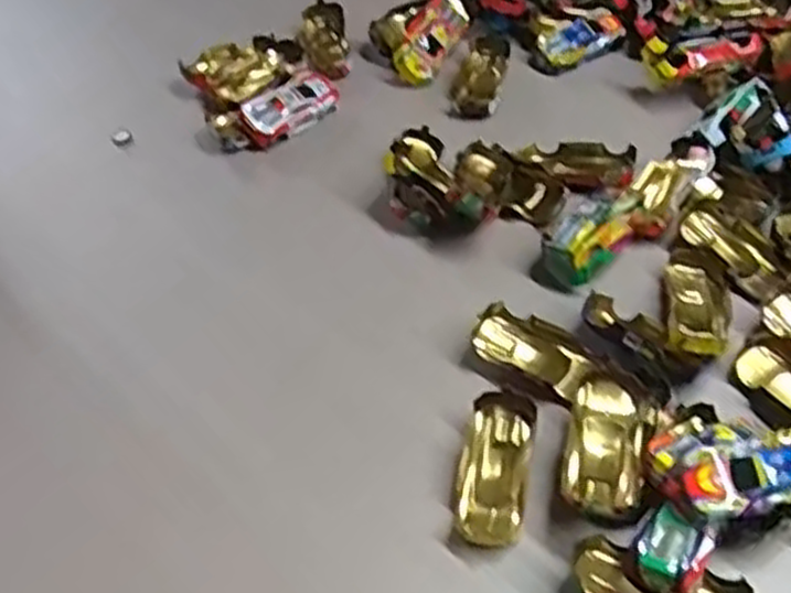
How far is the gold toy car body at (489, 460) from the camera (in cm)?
36.0
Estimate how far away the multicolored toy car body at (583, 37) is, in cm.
56.1
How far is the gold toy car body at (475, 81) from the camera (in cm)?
54.5
